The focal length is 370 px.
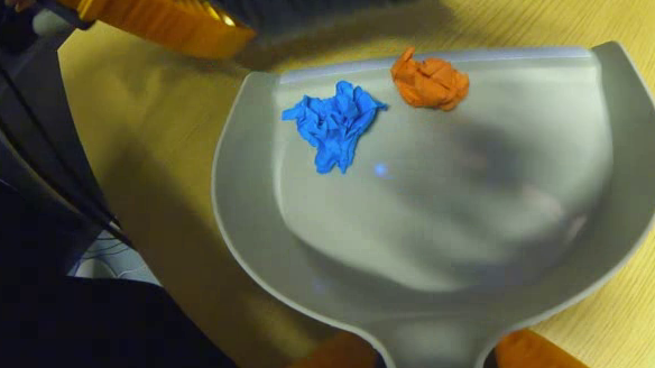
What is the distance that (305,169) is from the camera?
194mm

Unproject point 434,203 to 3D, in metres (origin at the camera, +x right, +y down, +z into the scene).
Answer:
(0.050, 0.011, 0.163)

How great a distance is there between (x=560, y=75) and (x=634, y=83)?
0.133 ft

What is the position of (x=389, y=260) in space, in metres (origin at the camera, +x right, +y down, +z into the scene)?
(0.028, 0.041, 0.163)

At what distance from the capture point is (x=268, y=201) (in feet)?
0.617

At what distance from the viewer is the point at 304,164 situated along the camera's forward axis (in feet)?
0.641

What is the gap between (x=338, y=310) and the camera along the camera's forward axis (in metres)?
0.139

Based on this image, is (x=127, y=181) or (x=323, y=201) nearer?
(x=323, y=201)

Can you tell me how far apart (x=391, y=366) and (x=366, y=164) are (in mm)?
112

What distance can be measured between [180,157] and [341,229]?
0.481ft

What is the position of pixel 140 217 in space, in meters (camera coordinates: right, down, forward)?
(-0.155, 0.032, 0.263)

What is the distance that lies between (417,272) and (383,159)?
0.212 feet

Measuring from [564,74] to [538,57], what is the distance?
17 millimetres

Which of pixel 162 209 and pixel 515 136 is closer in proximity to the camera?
pixel 515 136

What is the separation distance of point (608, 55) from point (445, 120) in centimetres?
9.7

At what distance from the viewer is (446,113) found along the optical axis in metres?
0.168

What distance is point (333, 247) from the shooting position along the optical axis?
0.175 meters

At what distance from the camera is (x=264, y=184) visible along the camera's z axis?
0.625 ft

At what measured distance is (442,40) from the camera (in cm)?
19.0

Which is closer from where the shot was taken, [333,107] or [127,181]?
[333,107]

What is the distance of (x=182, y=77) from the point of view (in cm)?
27.5
